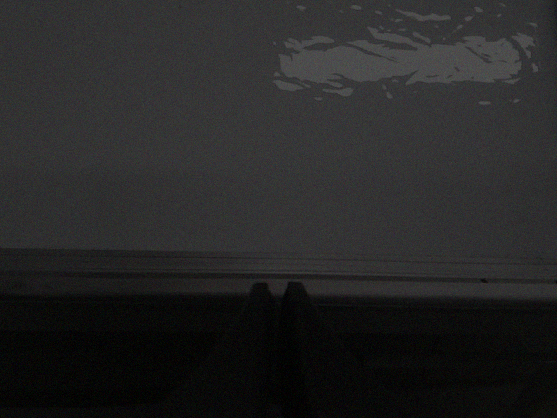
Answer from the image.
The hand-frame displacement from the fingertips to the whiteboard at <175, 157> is 2 inches left, 1 inch up and 3 inches forward.
